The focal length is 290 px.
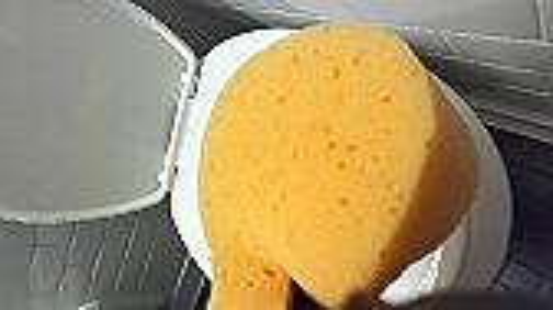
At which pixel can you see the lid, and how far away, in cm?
(83, 107), 44.7 cm

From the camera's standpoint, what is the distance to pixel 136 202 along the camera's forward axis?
0.518 metres

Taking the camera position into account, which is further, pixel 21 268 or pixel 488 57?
pixel 21 268

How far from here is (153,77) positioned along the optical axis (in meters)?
0.488

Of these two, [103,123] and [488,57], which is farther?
[103,123]

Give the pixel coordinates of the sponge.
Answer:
(330, 166)

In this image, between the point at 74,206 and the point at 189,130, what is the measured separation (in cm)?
22.5

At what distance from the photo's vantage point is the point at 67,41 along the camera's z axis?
41.2 centimetres

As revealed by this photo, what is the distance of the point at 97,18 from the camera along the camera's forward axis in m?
0.423

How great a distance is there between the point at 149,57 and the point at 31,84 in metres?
0.168

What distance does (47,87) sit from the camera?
16.34 inches

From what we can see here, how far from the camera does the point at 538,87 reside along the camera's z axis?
1.051ft

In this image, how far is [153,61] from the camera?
18.98 inches

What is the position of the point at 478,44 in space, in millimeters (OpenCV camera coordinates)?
(200, -107, 271)

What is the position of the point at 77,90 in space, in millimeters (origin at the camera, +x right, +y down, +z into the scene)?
(-292, -102, 436)

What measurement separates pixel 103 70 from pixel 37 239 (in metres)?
0.551

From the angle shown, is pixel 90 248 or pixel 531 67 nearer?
pixel 531 67

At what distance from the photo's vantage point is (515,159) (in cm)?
54.3

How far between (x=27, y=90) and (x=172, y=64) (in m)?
0.209
